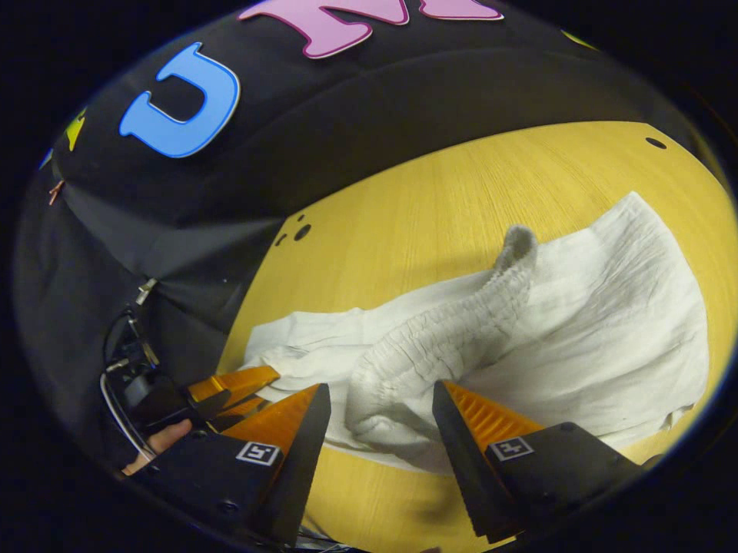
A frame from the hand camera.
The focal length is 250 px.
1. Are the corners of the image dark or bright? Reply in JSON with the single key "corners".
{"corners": "dark"}
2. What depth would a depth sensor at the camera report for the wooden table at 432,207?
40.9cm
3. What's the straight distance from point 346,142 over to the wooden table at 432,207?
29.1cm
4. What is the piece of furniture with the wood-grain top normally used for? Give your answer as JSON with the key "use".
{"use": "providing a flat surface to put things on or work at"}
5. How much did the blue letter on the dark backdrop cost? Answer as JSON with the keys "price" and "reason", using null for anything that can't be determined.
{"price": null, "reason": "The photo can't show what the letter cost."}
